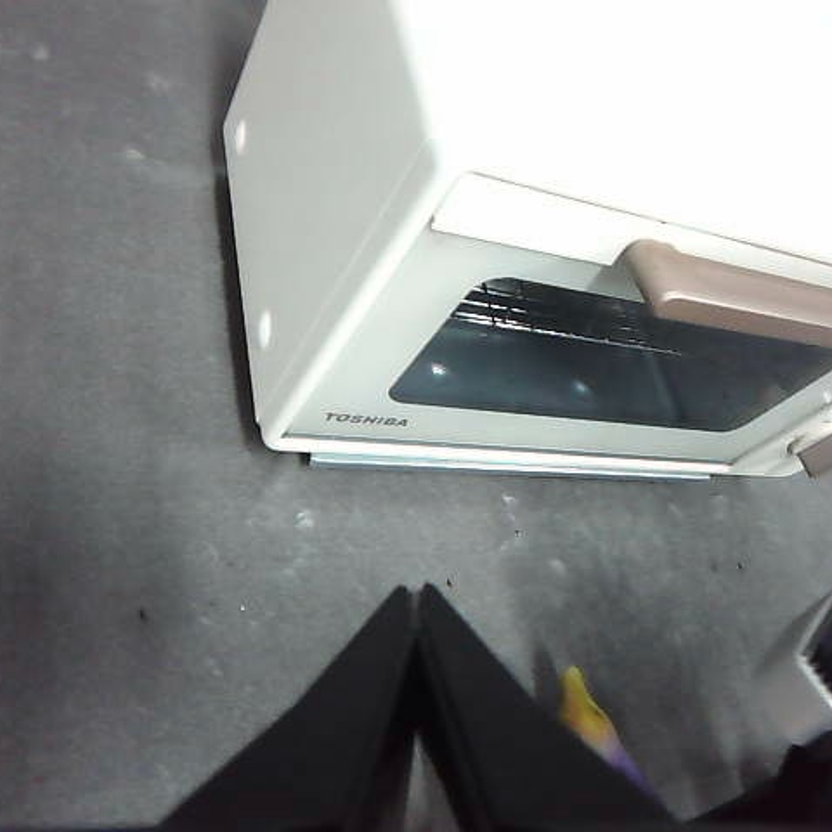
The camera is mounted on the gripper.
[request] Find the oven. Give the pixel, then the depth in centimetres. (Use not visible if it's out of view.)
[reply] (371,227), 26.4 cm
